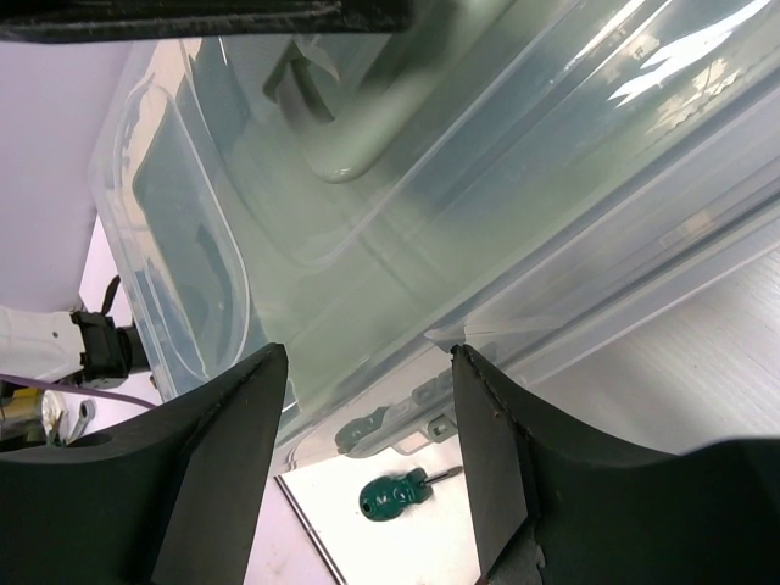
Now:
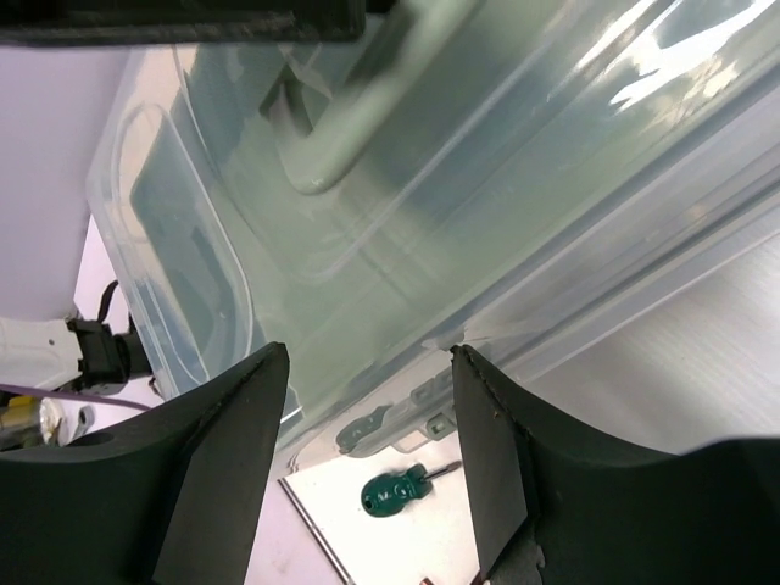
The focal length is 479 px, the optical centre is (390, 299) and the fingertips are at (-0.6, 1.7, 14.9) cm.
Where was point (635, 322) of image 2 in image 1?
[645, 327]
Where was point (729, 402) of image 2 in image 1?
[742, 413]
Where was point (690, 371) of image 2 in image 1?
[702, 379]
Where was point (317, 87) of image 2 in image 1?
[323, 65]
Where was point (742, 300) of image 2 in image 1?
[758, 306]
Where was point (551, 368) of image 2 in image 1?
[556, 372]
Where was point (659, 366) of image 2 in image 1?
[669, 373]
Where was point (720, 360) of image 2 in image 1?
[735, 369]
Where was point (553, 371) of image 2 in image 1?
[558, 375]
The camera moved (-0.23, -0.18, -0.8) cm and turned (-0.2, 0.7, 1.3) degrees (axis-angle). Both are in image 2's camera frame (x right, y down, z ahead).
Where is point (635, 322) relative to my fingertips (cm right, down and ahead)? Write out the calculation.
Same point in image 1: (645, 327)
Lens distortion: small
With the camera's turn undone = (645, 327) rotated by (0.2, -0.7, -1.3) degrees = (638, 319)
Disparity in x = 638 - 635 = 3 px, too small to triangulate
Depth ≈ 28.6 cm
Right of the camera ≈ 14.8 cm
Down from the camera ≈ 1.4 cm
From the fingertips = (right, down, depth) - fingertips = (14.8, 1.4, 28.6) - (-0.6, 1.7, 14.9) = (15.4, -0.3, 13.7) cm
If I closed now, would that point be between the fingertips? no
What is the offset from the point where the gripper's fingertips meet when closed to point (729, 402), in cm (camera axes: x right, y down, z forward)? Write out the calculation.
Same point in image 1: (742, 413)
Lens distortion: small
With the camera's turn undone = (742, 413) rotated by (0.2, -0.7, -1.3) degrees = (735, 402)
Disparity in x = 735 - 729 = 6 px, too small to triangulate
Depth ≈ 26.0 cm
Right of the camera ≈ 18.7 cm
Down from the camera ≈ 5.7 cm
From the fingertips = (right, down, depth) - fingertips = (18.7, 5.7, 26.0) - (-0.6, 1.7, 14.9) = (19.3, 4.0, 11.1) cm
If I closed now, would that point be between the fingertips? no
